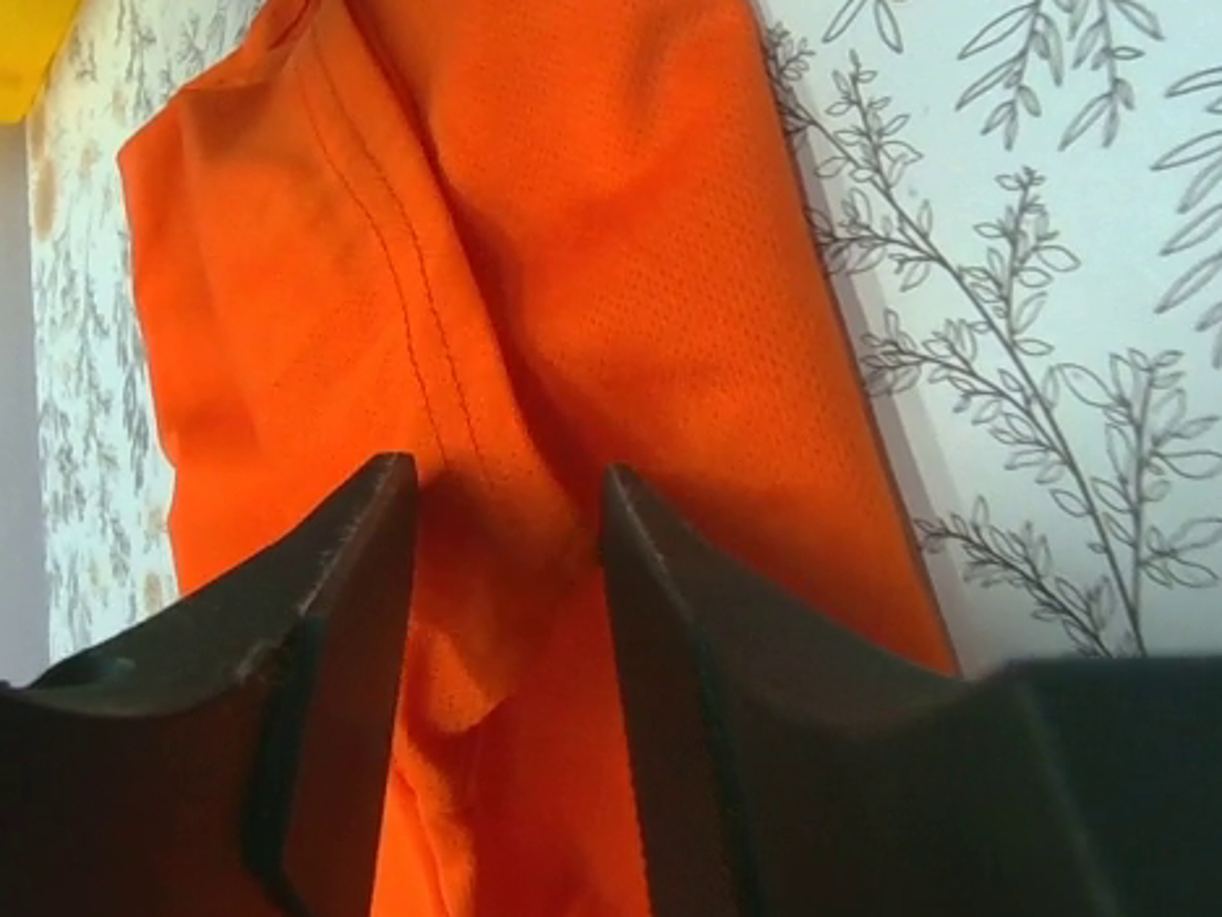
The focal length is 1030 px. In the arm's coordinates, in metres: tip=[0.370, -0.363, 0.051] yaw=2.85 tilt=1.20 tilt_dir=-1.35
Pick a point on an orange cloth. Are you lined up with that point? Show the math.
Orange cloth: at (471, 220)
Going straight down, the gripper lands at: (512, 477)
Error right in the picture ≈ -0.022 m
Error up in the picture ≈ 0.042 m
Picture right, in the arm's axes = (cos(yaw), sin(yaw)) = (cos(2.85), sin(2.85)) = (-0.958, 0.287)
Picture up, in the arm's axes = (-sin(yaw), cos(yaw)) = (-0.287, -0.958)
Move = error right × picture right + error up × picture up = -0.022 × (-0.958, 0.287) + 0.042 × (-0.287, -0.958) = (0.009, -0.047) m
Goal = tip + move = (0.370, -0.363) + (0.009, -0.047) = (0.379, -0.410) m
Distance to move = √(0.009² + (-0.047)²) = 0.048 m
Lined up (within 0.02 m)? 0.048 ≥ 0.02, so no
